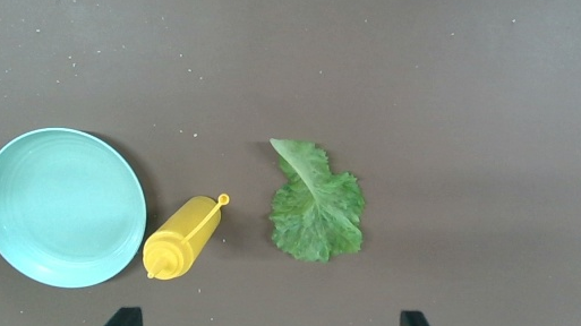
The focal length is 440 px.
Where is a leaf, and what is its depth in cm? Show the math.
Pixel: (317, 209)
Opposite edges: (316, 261), (318, 147)
Span in the image = sqrt((318 - 316)^2 + (261 - 147)^2) = 114 px
Physical span ≈ 14.2 cm
Distance from the camera = focal length * physical span / span in the image = 440 * 14.2 / 114 = 54.8 cm
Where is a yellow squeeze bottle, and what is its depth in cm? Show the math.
Pixel: (173, 247)
Opposite edges: (167, 222), (203, 246)
Span in the image = sqrt((203 - 167)^2 + (246 - 222)^2) = 43 px
Physical span ≈ 4.2 cm
Distance from the camera = focal length * physical span / span in the image = 440 * 4.2 / 43 = 43.0 cm
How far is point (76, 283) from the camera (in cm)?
54.1
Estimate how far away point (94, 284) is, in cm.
56.3
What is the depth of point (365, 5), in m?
0.505
